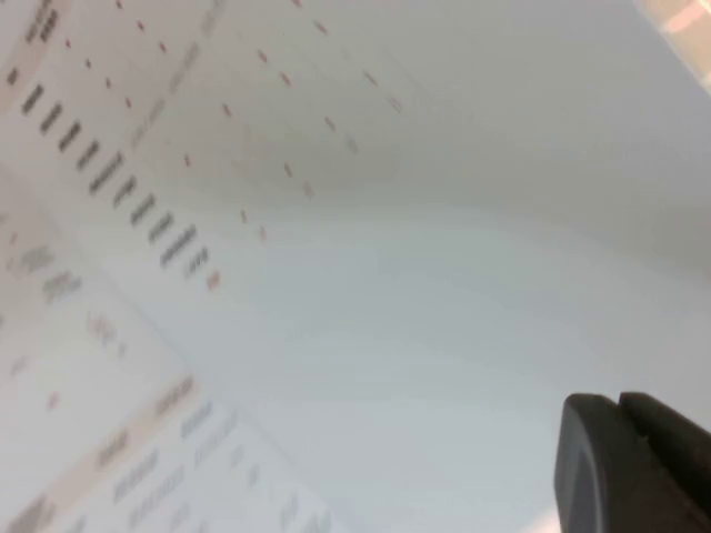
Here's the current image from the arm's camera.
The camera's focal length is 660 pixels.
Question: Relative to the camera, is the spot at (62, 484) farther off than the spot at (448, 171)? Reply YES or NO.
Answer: NO

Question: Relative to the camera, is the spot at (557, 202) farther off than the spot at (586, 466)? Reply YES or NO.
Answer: YES

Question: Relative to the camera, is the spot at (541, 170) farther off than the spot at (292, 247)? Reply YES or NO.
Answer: YES

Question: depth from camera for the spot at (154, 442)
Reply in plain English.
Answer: 223 mm, roughly.

